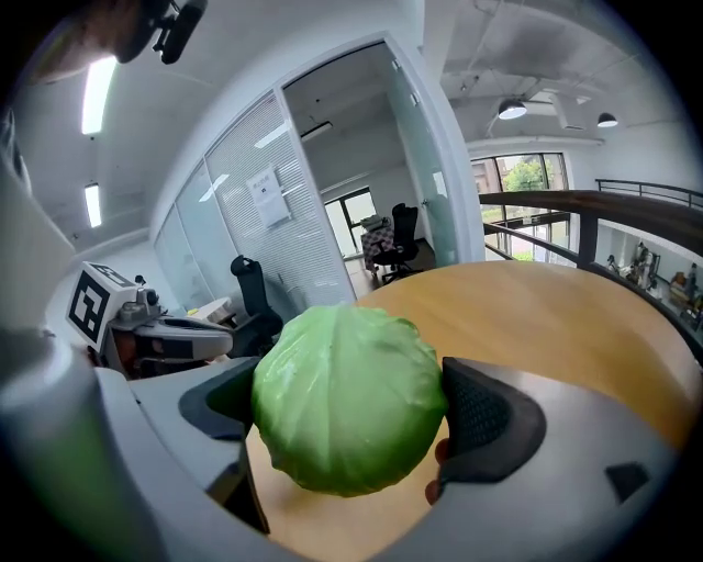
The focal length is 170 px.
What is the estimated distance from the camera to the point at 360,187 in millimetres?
3962

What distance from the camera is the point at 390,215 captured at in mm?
4079

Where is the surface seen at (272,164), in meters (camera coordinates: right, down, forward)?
(-0.641, -0.944, 1.131)

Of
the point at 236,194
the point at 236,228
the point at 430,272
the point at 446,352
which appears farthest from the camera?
the point at 236,228

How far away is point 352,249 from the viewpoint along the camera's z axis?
4.859m

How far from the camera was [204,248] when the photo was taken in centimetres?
176.2

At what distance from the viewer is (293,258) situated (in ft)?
4.720

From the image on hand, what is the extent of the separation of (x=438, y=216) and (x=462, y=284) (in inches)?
43.77

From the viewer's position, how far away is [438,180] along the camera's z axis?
1.026 metres

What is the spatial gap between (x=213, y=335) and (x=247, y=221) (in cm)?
165.1

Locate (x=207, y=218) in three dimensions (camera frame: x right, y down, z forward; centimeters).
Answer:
(-171.9, -71.7, 155.3)

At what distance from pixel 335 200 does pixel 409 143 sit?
318.6 centimetres

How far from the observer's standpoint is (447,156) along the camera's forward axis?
2.660 feet

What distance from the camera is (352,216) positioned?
14.799 feet

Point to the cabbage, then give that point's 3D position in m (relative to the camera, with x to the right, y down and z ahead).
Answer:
(345,396), at (-0.002, 0.047, 0.058)

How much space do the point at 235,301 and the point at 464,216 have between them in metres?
2.518

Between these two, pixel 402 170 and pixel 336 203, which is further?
pixel 336 203

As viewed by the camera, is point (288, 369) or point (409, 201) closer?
point (288, 369)
